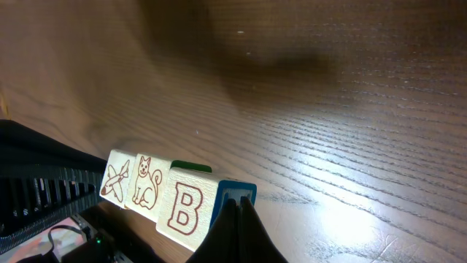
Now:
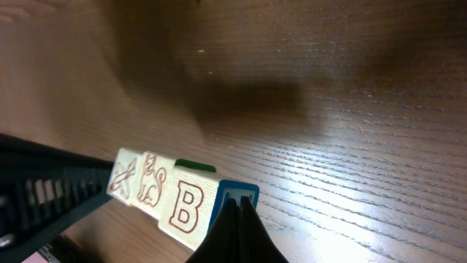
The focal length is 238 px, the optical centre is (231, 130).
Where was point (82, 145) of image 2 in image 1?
[112, 118]
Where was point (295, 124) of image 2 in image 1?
[329, 106]
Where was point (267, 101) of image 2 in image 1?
[303, 83]
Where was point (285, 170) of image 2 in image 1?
[315, 148]
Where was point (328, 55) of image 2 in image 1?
[369, 41]
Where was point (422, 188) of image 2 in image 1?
[447, 170]
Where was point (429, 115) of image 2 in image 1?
[464, 102]
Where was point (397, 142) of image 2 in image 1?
[428, 126]
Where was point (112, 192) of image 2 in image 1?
moved
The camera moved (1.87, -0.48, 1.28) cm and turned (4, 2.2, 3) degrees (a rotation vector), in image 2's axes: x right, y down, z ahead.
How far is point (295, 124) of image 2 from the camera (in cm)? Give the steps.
In image 1: (329, 106)
Lens distortion: small
With the camera's turn undone = (329, 106) rotated by (-4, -2.2, -3) degrees = (317, 118)
Disparity in x = 317 - 295 = 22 px
Pixels from centre = 317 - 231 = 86 px
Depth = (focal length * move right - pixels from centre * move ahead) / disparity = (238 * 1.87 - 86 * 1.28) / 22 = (445.06 - 110.08) / 22 = 334.98 / 22 = 15.2 cm
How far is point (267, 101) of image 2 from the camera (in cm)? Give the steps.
In image 1: (303, 83)
Lens distortion: small
With the camera's turn undone = (303, 83) rotated by (-4, -2.2, -3) degrees = (290, 97)
Disparity in x = 290 - 267 = 23 px
Pixels from centre = 290 - 231 = 59 px
Depth = (focal length * move right - pixels from centre * move ahead) / disparity = (238 * 1.87 - 59 * 1.28) / 23 = (445.06 - 75.52) / 23 = 369.54 / 23 = 16.1 cm
